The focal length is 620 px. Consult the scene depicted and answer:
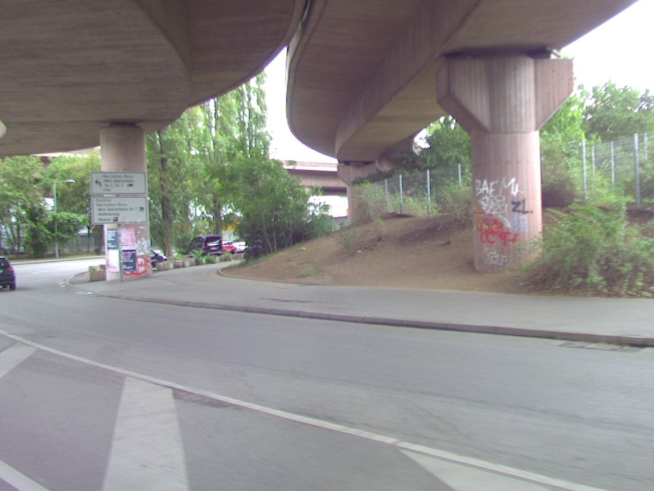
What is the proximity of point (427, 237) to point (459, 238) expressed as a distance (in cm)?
181

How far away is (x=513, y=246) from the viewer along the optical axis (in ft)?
55.4

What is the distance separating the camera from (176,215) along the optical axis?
52329 millimetres

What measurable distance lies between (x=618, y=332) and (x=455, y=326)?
9.02 ft

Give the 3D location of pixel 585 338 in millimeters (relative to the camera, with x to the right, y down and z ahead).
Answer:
(3816, 1332, 8800)

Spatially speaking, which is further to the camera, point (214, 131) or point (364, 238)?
point (214, 131)

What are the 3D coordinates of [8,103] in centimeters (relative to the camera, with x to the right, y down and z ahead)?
(-1134, -496, 2303)

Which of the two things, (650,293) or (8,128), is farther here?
(8,128)

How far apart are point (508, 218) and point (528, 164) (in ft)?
5.24

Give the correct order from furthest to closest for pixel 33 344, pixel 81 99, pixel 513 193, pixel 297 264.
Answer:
pixel 297 264, pixel 81 99, pixel 513 193, pixel 33 344

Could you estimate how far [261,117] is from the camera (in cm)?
7454

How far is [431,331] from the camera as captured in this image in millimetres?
10146

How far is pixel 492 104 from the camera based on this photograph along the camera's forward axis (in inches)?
668

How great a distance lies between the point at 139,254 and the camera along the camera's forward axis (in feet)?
97.5

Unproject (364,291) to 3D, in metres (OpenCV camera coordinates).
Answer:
(1.04, 1.19, 16.40)

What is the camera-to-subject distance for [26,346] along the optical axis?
10.2 meters

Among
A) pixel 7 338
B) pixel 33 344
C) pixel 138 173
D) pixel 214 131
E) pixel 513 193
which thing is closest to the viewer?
pixel 33 344

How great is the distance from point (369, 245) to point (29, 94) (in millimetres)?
13039

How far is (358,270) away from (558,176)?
766 centimetres

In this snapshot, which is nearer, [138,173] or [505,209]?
[505,209]

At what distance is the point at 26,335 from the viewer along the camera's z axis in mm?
11805

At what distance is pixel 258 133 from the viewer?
7567 centimetres

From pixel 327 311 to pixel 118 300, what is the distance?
9.61 metres
